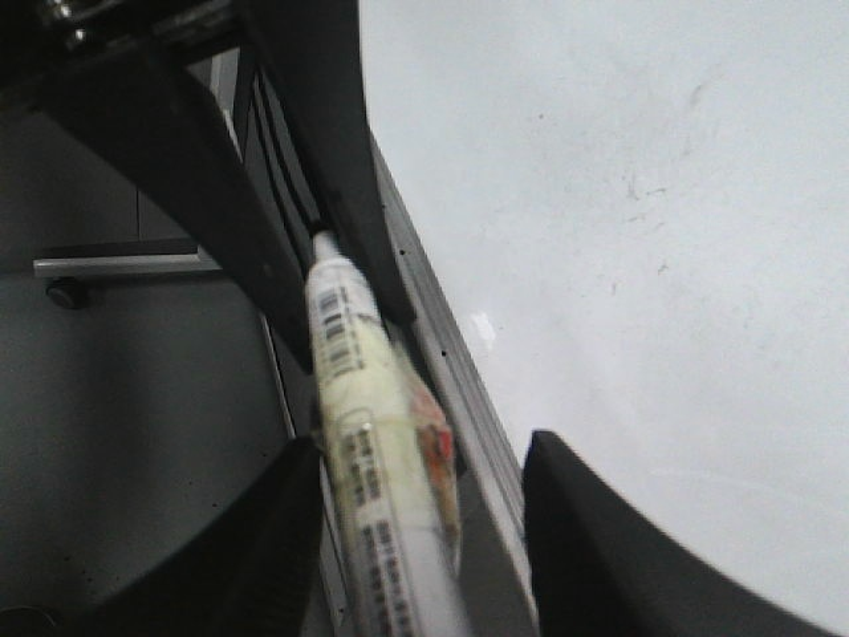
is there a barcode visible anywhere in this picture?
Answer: yes, there's a barcode on the pale item near the gripper.
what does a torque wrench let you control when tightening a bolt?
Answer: how much torque you apply
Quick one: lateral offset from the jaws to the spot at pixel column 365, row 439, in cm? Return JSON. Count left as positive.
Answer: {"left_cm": 1.0}
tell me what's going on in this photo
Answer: dark gripper fingers are around a long, pale packaged item with a barcode, with a scuffed white surface on the right and a grey floor on the left.
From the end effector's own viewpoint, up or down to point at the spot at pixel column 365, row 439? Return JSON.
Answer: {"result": "up"}
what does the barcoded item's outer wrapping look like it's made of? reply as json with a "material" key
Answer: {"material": "plastic"}
